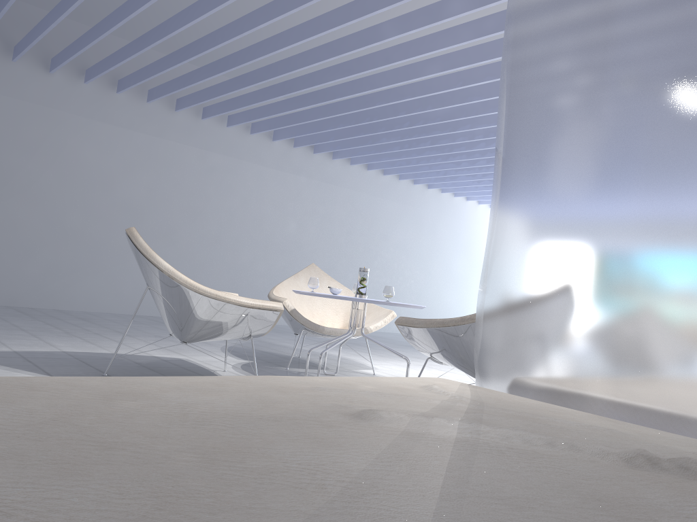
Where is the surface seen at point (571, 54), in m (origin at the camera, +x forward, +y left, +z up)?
(1.36, -0.50, 0.47)

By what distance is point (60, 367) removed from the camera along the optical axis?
3.09 metres

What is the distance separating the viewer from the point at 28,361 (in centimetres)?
313

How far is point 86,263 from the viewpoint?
6613mm

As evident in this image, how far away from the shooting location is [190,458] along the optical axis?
0.53 m

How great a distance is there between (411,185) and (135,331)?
19.0 ft

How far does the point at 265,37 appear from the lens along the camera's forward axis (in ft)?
20.5

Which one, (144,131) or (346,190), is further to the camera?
(346,190)

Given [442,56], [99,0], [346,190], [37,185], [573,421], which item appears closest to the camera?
[573,421]

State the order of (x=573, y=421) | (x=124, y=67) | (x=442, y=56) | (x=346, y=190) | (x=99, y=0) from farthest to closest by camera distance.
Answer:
(x=346, y=190) > (x=124, y=67) > (x=99, y=0) > (x=442, y=56) > (x=573, y=421)

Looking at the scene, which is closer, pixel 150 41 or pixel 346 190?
pixel 150 41

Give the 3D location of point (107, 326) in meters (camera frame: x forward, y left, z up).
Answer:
(5.34, 2.13, -0.58)

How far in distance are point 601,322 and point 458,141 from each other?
6040 mm

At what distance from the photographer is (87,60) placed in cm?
654

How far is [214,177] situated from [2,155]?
2.36m

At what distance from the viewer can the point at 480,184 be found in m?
9.35

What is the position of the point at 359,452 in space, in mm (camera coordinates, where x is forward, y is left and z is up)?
(602, -11, -191)

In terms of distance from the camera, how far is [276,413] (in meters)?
0.72

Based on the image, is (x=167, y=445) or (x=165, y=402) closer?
(x=167, y=445)

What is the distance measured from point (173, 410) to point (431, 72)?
15.7 ft

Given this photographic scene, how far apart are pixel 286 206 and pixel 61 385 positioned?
25.0 feet

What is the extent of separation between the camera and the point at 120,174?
682 cm

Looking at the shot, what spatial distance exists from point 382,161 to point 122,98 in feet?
11.5
